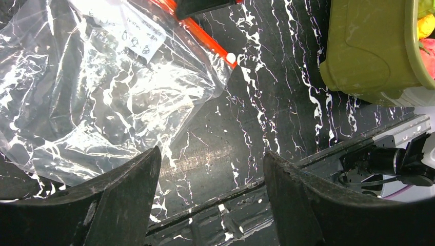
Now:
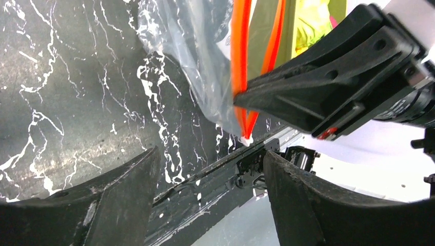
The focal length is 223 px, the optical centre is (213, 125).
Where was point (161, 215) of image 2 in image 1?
[260, 200]
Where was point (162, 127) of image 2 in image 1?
[260, 112]
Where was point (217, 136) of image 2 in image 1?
[316, 126]
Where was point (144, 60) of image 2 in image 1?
[243, 49]
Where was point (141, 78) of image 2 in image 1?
[241, 65]
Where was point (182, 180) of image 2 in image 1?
hidden
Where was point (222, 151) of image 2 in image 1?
[323, 143]
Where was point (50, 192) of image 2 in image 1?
[170, 160]
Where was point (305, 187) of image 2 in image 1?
on the gripper
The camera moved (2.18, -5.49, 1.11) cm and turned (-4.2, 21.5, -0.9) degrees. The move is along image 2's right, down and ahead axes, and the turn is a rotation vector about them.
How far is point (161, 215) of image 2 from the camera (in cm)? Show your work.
Match in image 1: (260, 200)
Lens distortion: small
Corrected for the turn = (260, 200) rotated by (4.2, -21.5, 0.9) degrees = (174, 182)
Shift in y = 182 − 215 = -33 px
Pixels from centre = 182 − 125 = 57 px
Depth = (focal length × move down − pixels from centre × move ahead) ÷ shift = (223 × (-5.49) − 57 × 1.11) ÷ (-33) = (-1224.27 − 63.27) ÷ (-33) = -1287.54 ÷ (-33) = 39.0 cm
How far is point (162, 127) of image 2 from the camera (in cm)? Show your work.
Match in image 1: (260, 112)
Lens distortion: small
Corrected for the turn = (260, 112) rotated by (4.2, -21.5, 0.9) degrees = (176, 96)
Shift in y = 96 − 127 = -31 px
Pixels from centre = 96 − 125 = -29 px
Depth = (focal length × move down − pixels from centre × move ahead) ÷ shift = (223 × (-5.49) − (-29) × 1.11) ÷ (-31) = (-1224.27 − (-32.19)) ÷ (-31) = -1192.08 ÷ (-31) = 38.5 cm
